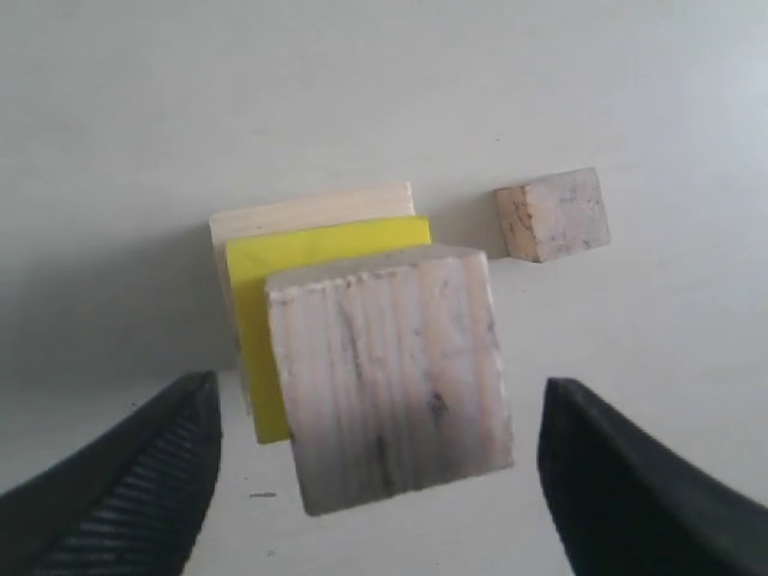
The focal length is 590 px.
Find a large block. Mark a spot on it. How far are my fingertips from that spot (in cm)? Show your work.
Where the fingertips would meet: pixel (389, 418), depth: about 12.0 cm
Large block: pixel (385, 345), depth: about 12.5 cm
Ahead = object depth - fingertip depth = 12.5 - 12.0 = 0.5 cm
Right of the fingertips: about -0.1 cm
Down from the fingertips: about -1.4 cm
Straight-line distance = sqrt(ahead^2 + right^2 + down^2) = sqrt(0.5^2 + (-0.1)^2 + (-1.4)^2) = 1.5 cm
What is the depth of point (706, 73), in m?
0.34
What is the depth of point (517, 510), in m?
0.34
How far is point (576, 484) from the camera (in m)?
0.10
